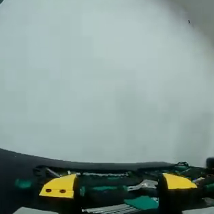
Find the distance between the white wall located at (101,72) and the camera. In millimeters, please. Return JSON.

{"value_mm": 709}

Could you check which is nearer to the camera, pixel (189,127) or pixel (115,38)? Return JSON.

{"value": "pixel (115,38)"}

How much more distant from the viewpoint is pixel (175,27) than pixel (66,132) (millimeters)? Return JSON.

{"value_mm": 472}

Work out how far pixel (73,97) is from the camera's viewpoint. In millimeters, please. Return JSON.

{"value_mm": 634}

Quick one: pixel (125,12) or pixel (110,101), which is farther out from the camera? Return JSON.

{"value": "pixel (125,12)"}

